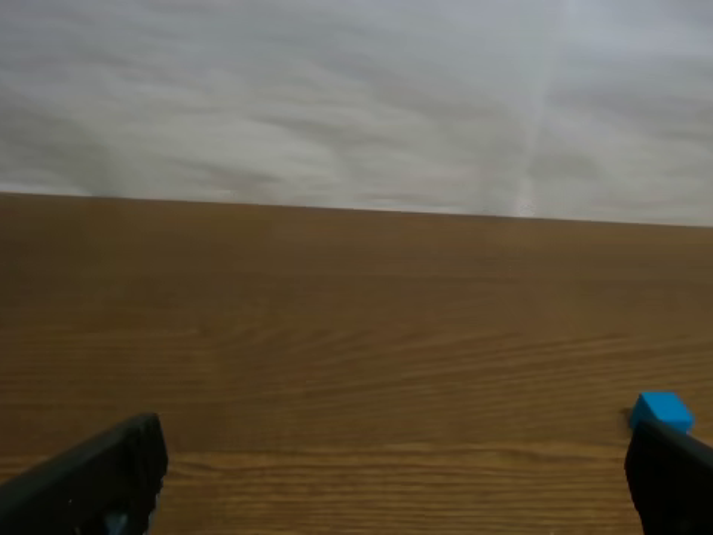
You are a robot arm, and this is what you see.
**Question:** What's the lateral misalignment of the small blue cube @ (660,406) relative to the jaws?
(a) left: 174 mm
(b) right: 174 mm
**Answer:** b

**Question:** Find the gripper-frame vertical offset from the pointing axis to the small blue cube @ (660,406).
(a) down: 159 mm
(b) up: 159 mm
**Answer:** a

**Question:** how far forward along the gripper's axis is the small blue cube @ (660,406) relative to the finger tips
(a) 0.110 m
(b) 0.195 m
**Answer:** b

